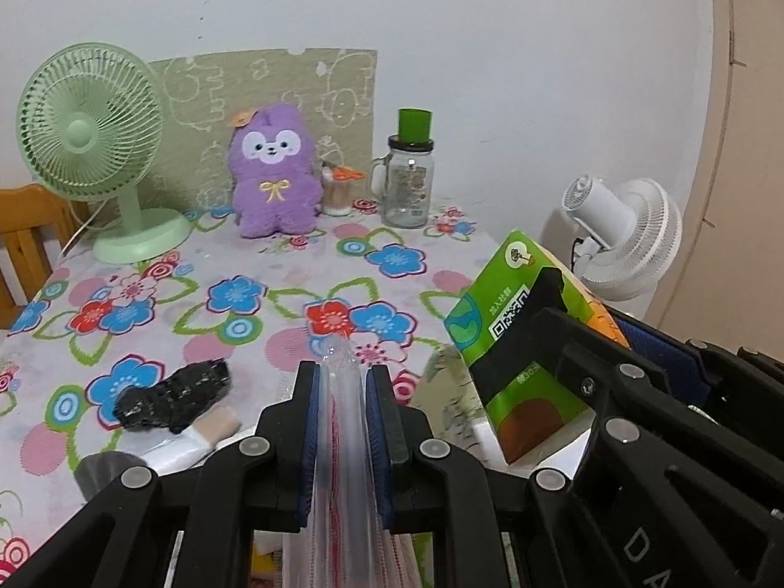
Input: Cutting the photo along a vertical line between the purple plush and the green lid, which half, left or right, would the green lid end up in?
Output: right
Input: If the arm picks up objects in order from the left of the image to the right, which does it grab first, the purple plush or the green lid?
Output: the purple plush
